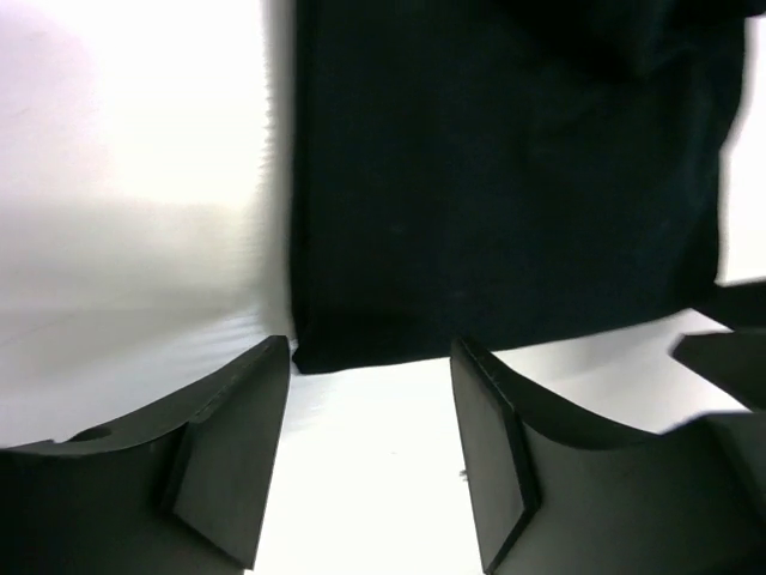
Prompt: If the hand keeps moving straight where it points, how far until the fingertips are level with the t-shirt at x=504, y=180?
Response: Approx. 2.9 inches

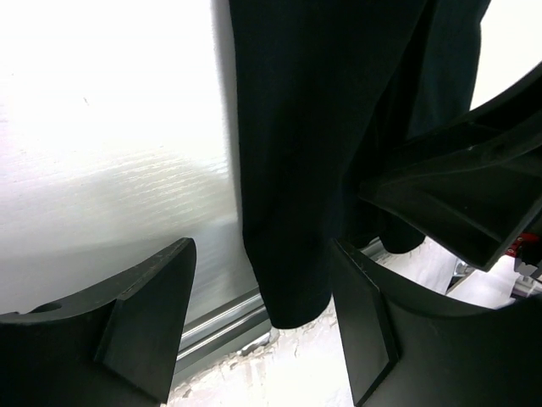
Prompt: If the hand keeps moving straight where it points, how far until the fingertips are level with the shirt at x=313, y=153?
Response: Approx. 1.6 inches

